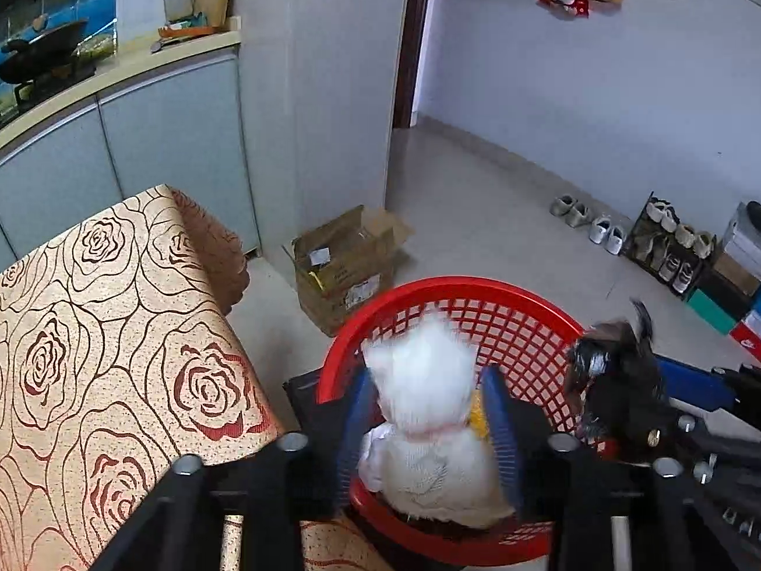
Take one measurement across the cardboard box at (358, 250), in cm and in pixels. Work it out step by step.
True span ≈ 36.8 cm
Edges: (299, 300), (397, 218)
Apparent span = √((397 - 299)² + (300 - 218)²) = 128 px
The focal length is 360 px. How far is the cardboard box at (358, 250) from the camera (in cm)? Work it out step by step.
Distance from the camera = focal length · true span / apparent span = 360 · 36.8 / 128 = 103.5 cm
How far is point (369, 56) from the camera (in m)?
0.71
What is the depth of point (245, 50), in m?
0.66
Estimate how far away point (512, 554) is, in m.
0.14
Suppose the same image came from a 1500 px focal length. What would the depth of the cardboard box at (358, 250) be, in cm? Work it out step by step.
Distance from the camera = focal length · true span / apparent span = 1500 · 36.8 / 128 = 431.2 cm
